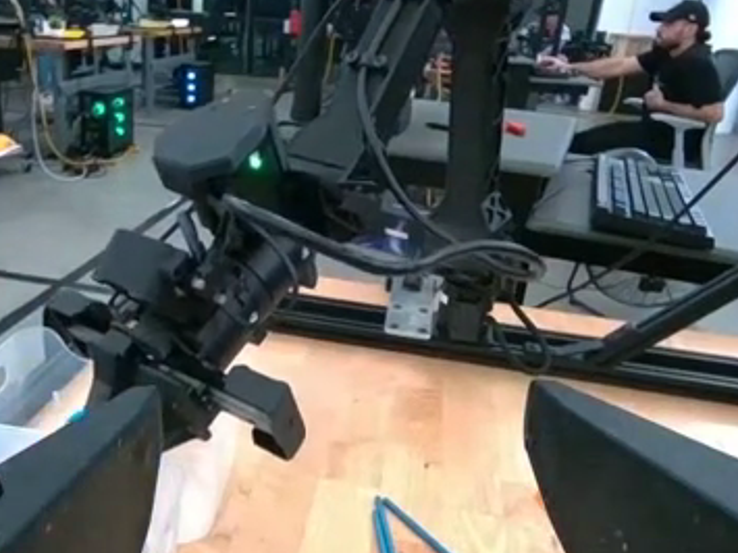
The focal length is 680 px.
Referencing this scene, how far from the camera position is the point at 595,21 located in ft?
17.417

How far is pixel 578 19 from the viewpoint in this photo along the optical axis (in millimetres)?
5302

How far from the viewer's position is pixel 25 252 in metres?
2.975

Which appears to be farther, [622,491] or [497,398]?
[497,398]

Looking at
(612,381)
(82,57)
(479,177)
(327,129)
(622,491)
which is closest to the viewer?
(622,491)

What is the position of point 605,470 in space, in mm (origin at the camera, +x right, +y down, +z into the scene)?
(29, 24, 88)

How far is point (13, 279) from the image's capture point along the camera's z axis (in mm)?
2703

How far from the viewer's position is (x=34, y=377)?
52.5 centimetres

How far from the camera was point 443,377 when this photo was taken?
696mm

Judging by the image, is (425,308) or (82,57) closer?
(425,308)

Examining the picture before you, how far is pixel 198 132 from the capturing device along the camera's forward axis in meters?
0.374

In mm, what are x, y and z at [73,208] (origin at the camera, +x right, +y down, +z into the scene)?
(-1668, -383, 3630)

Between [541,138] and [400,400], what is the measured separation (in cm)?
75.4

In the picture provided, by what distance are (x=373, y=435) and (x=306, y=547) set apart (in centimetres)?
14.7

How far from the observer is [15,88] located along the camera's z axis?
4.332m

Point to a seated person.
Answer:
(657, 63)

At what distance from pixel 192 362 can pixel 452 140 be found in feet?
1.207

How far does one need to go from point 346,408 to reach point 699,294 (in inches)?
14.24
